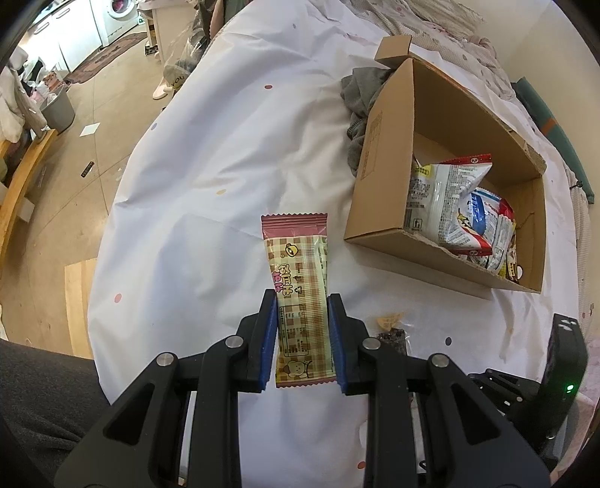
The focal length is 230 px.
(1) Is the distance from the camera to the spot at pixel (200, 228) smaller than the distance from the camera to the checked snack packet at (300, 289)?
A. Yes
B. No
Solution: B.
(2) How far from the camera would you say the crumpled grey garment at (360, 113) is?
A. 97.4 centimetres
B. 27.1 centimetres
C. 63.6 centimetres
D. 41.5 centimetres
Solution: B.
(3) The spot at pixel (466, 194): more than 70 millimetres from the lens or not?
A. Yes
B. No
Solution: A.
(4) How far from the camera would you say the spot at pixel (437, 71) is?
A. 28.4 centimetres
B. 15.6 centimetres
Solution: B.
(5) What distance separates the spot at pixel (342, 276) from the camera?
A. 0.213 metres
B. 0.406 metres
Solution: A.
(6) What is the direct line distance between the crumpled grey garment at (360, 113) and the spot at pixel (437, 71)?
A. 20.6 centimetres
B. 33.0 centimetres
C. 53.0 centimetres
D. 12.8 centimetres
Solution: D.
